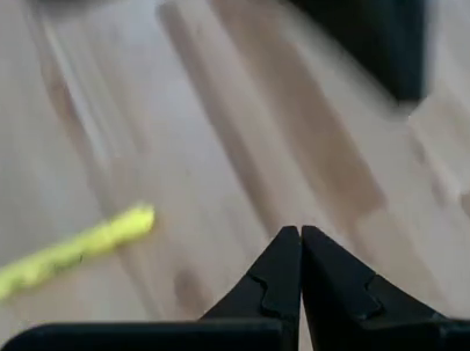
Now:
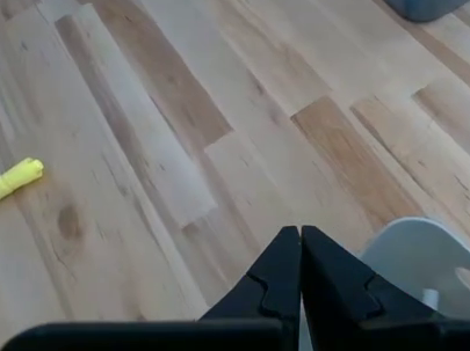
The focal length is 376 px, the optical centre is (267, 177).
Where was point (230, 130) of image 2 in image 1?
[385, 201]
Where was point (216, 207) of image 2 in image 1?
hidden
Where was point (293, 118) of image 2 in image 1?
[460, 199]
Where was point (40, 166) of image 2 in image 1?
[150, 216]
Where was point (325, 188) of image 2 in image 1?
out of view
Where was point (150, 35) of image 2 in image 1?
[281, 50]
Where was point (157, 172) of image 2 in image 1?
hidden
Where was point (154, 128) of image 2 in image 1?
[291, 183]
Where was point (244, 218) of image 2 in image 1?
hidden
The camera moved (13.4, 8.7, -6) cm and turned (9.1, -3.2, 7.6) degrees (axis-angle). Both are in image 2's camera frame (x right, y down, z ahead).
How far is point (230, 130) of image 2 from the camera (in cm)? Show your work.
Match in image 1: (385, 201)
Lens distortion: small
Without the rotation = (385, 201) rotated by (-9.1, 3.2, -7.6) degrees = (417, 245)
Parallax in x = 417 - 230 = 187 px
Pixels from centre = 417 - 267 = 150 px
Depth = (focal length * move right - pixels from centre * move ahead) / parallax = (376 * 13.4 - 150 * (-6)) / 187 = (5038.4 - (-900)) / 187 = 5938.4 / 187 = 31.8 cm
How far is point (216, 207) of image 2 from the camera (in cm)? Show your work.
Match in image 1: hidden, so can't triangulate
Depth by eye: about 29.2 cm
